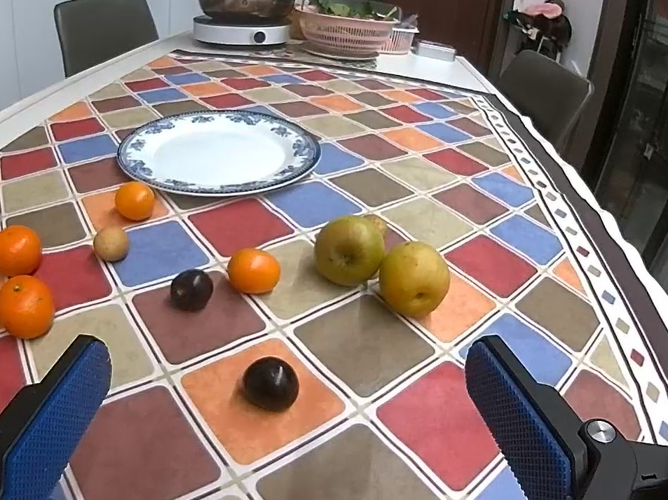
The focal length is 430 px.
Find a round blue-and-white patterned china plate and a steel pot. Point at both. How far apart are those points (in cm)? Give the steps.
Round blue-and-white patterned china plate: pixel (209, 153), depth ≈ 46.9 cm
Steel pot: pixel (225, 3), depth ≈ 93.8 cm
Offset across the image ≈ 43.2 cm
Depth offset = 93.8 - 46.9 = 46.9 cm
Distance = √(offset across the image² + depth offset²) = √(43.2² + 46.9²) = 63.8 cm
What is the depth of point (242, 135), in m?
0.518
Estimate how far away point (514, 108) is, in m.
0.788
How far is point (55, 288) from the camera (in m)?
0.272
